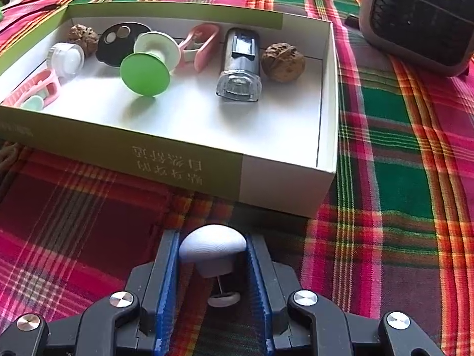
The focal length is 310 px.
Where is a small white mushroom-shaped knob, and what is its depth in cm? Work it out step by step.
Location: (212, 247)
Endpoints: (189, 233), (234, 263)
Apparent size = √((234 − 189)² + (263 − 233)²) = 54 px
Physical size ≈ 2.0 cm
Depth = focal length × physical size ÷ apparent size = 310 × 2.0 ÷ 54 = 11.5 cm
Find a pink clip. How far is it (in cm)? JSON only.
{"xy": [198, 47], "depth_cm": 22.4}
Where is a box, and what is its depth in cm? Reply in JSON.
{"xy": [257, 170], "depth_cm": 12.4}
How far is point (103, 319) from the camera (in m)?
0.07
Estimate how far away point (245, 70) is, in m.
0.18
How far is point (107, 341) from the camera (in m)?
0.06
